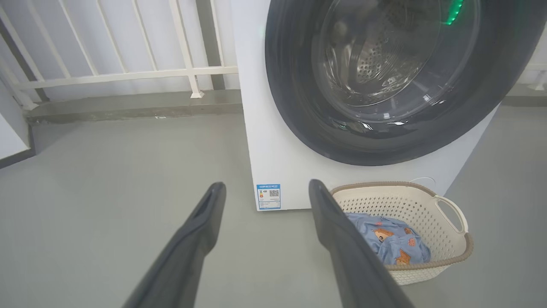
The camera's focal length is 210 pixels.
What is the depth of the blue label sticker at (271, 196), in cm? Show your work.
Actual size ~ 5.9 cm
Edge pixels: (258, 197), (280, 196)
Size in pixels = sqrt((280 - 258)**2 + (197 - 196)**2) = 22 px
Distance = focal length * actual size / size in pixels = 210 * 5.9 / 22 = 56.3 cm
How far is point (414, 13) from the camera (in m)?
0.375
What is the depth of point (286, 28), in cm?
33.3
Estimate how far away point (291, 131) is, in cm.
46.1
